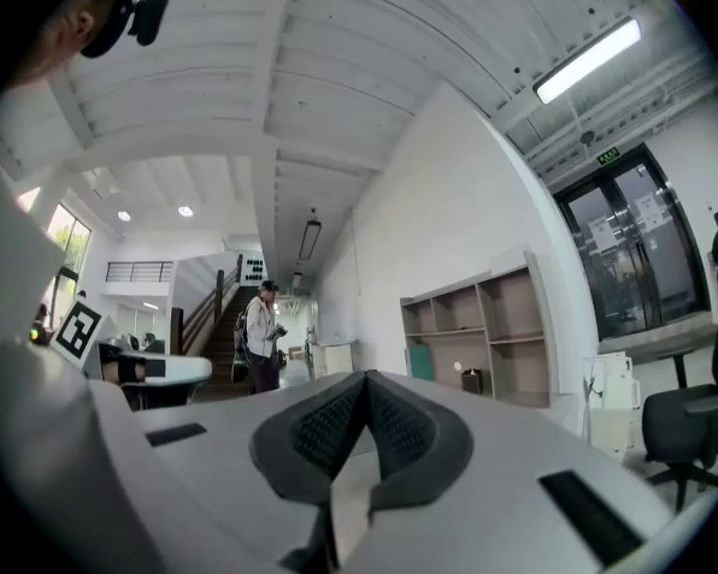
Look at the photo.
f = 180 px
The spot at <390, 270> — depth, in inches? approximately 65.6 inches
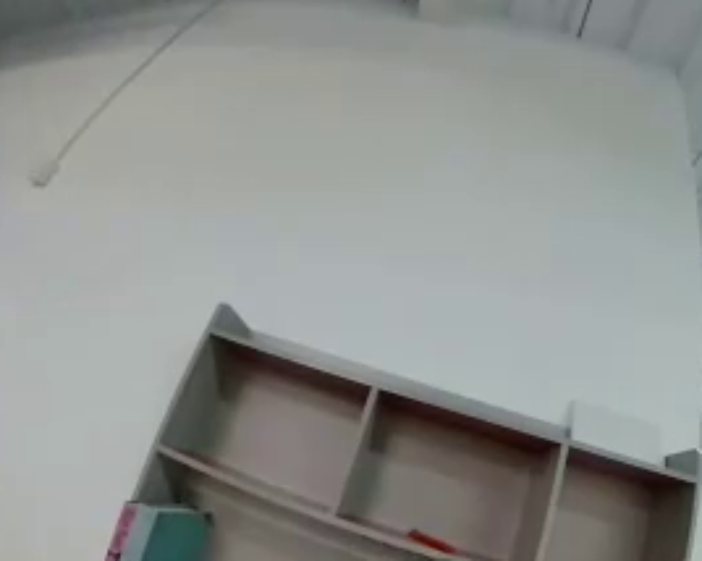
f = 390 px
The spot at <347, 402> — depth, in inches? approximately 28.1 inches
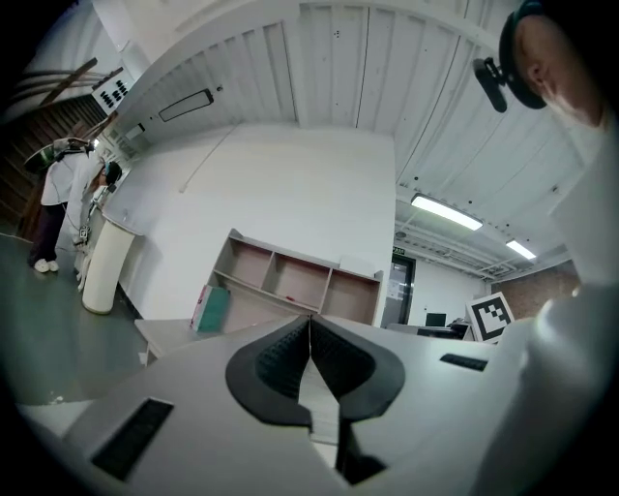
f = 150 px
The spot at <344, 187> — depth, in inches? approximately 40.7 inches
